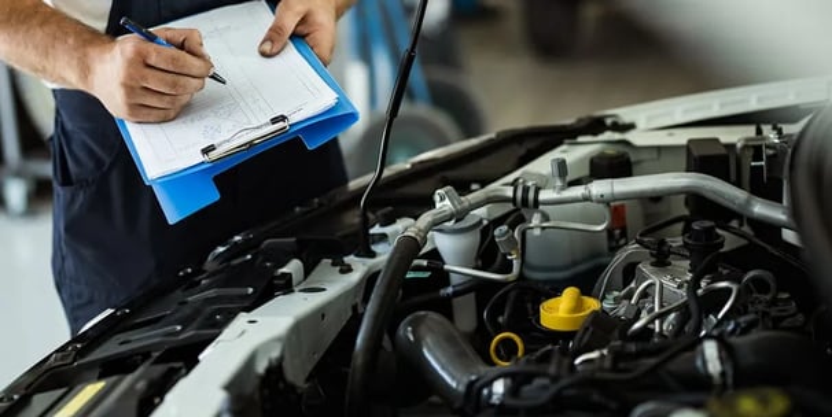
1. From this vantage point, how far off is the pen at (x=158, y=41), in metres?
1.725 m
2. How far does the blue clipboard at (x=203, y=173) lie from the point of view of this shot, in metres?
1.713 m
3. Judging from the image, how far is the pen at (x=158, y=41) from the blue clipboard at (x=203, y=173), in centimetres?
14.9 cm
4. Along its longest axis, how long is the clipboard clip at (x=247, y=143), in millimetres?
96 mm
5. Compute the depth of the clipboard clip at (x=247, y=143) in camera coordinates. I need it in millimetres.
1687 mm
